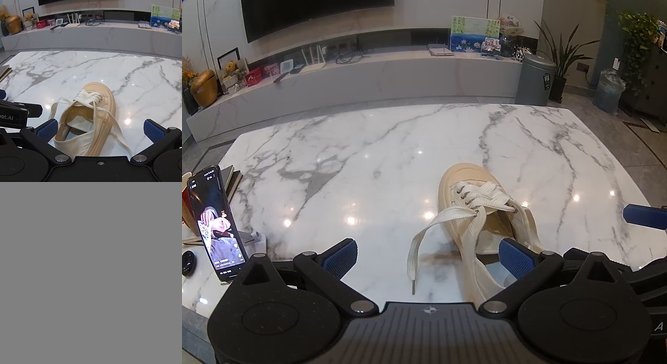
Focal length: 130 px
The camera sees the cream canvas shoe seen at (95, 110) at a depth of 250 millimetres.
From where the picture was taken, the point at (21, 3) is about 1758 millimetres away.
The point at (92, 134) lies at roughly 237 millimetres from the camera.
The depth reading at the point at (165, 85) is 426 millimetres.
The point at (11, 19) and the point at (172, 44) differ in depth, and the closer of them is the point at (172, 44).
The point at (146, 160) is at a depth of 54 millimetres.
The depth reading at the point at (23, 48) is 2078 millimetres.
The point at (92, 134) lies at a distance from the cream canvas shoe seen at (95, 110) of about 46 millimetres.
